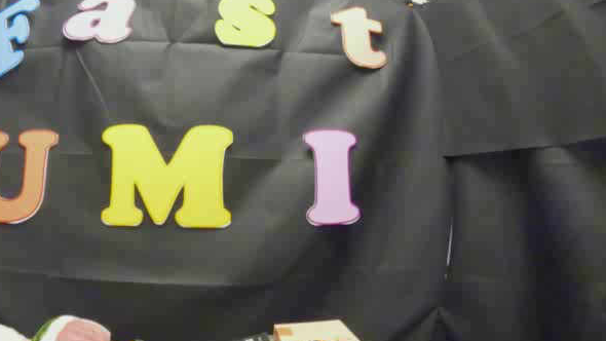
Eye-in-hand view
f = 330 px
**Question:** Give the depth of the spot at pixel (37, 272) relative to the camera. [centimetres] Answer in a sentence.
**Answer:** The spot at pixel (37, 272) has a depth from the camera of 64.8 centimetres.

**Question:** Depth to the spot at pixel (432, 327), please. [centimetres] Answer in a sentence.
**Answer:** The camera is separated from the spot at pixel (432, 327) by 96.9 centimetres.

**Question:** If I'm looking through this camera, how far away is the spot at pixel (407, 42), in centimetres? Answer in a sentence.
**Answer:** The z-distance from the camera to the spot at pixel (407, 42) is 112.9 centimetres.

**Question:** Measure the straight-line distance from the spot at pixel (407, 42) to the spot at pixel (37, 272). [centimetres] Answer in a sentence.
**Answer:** The distance separating the spot at pixel (407, 42) and the spot at pixel (37, 272) is roughly 150.8 centimetres.

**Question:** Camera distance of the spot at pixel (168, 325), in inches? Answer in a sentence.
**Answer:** The camera sees the spot at pixel (168, 325) at a depth of 29.3 inches.

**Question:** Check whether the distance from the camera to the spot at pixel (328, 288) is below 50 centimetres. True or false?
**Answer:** false

